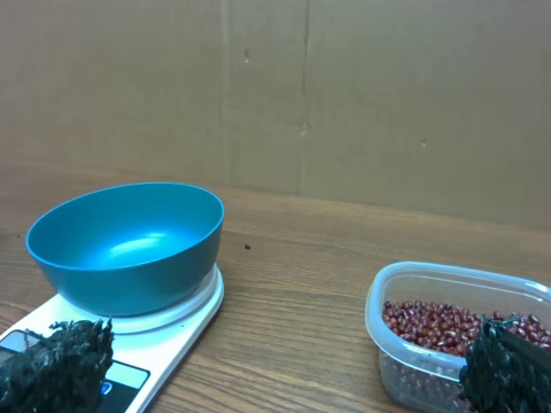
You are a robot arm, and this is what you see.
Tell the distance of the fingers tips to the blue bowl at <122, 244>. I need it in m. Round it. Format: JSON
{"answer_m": 0.35}
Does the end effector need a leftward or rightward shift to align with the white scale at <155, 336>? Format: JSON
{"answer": "left"}
